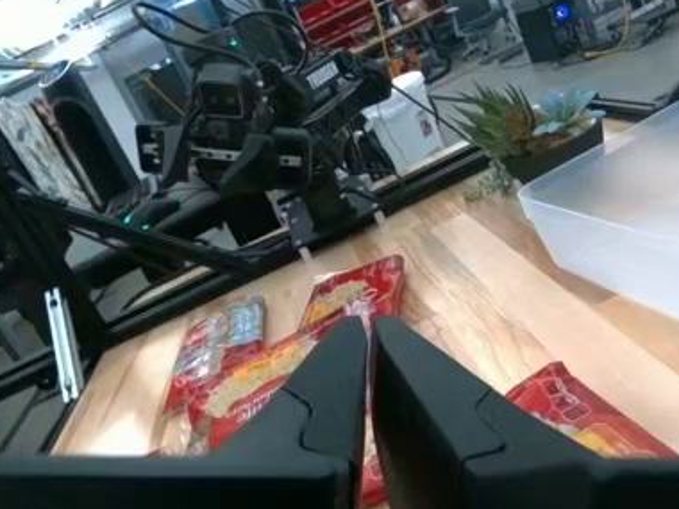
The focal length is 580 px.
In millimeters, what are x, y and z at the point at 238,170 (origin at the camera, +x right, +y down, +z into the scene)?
(-101, -84, 570)

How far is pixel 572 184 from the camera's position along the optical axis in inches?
18.90

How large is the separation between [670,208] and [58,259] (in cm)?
68.0

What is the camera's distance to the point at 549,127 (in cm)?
55.6

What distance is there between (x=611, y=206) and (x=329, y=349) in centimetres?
46.5

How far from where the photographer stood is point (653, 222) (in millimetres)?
455

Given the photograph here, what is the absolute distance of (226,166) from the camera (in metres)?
0.605

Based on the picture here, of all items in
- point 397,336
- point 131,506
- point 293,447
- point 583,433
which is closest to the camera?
point 131,506

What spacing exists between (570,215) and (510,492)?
1.225 ft

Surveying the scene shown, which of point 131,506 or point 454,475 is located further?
point 454,475

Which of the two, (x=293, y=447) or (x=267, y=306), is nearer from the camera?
(x=293, y=447)

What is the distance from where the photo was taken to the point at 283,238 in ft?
2.570

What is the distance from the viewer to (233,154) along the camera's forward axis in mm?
603

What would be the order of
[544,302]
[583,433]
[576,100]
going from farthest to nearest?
[576,100]
[544,302]
[583,433]

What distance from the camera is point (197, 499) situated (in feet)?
0.112

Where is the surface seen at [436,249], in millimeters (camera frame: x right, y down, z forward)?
(97, -6, 591)

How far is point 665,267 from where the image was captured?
0.333m

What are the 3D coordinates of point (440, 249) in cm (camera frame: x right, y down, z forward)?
(10.0, -0.6, 58.7)

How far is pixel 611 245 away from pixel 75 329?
646mm

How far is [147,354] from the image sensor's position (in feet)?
2.188

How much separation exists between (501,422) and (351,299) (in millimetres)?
472

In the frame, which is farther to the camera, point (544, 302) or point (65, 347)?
point (65, 347)

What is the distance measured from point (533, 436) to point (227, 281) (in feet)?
2.357
